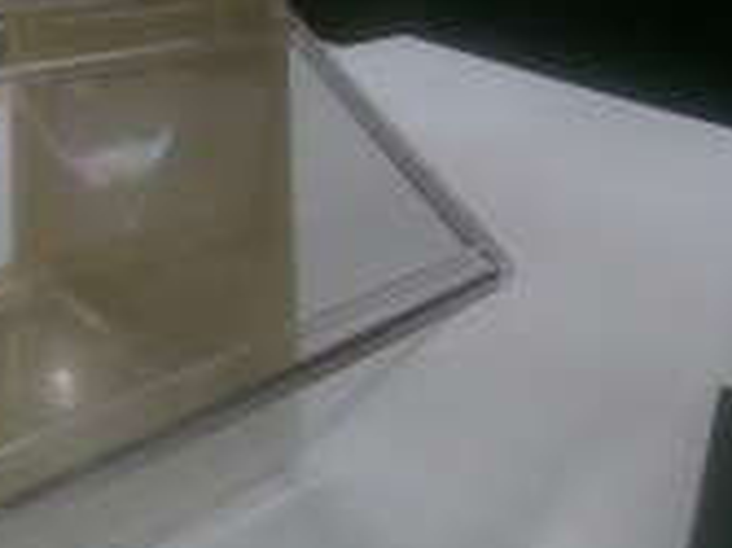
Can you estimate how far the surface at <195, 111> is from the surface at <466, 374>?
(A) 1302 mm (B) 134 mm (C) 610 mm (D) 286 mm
(B)

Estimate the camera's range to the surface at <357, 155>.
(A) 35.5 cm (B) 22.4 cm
(B)

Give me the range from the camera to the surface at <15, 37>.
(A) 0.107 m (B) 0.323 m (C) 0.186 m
(C)

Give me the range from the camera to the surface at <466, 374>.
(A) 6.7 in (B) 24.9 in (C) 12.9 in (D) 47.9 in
(C)

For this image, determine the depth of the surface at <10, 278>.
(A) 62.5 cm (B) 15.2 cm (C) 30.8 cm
(C)

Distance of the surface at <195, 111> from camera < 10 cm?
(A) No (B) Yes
(A)

